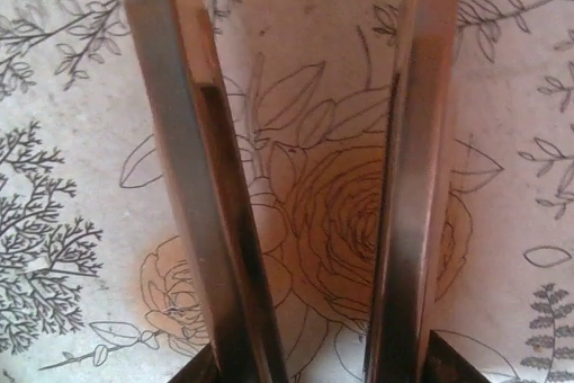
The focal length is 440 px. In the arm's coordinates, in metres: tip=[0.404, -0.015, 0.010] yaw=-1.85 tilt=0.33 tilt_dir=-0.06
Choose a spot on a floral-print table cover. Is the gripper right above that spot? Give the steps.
Floral-print table cover: pixel (77, 302)
Where the gripper would land: (324, 351)
Offset right in the picture ~ -0.057 m
Offset up in the picture ~ 0.011 m
Picture right, in the arm's axes = (cos(yaw), sin(yaw)) = (cos(-1.85), sin(-1.85)) = (-0.276, -0.961)
Picture up, in the arm's axes = (-sin(yaw), cos(yaw)) = (0.961, -0.276)
Move = offset right * picture right + offset up * picture up = -0.057 * (-0.276, -0.961) + 0.011 * (0.961, -0.276) = (0.026, 0.052) m
Target = tip + move = (0.404, -0.015) + (0.026, 0.052) = (0.430, 0.037) m
Distance to move = sqrt(0.026**2 + 0.052**2) = 0.058 m
Lined up (within 0.02 m)? 0.058 >= 0.02, so no
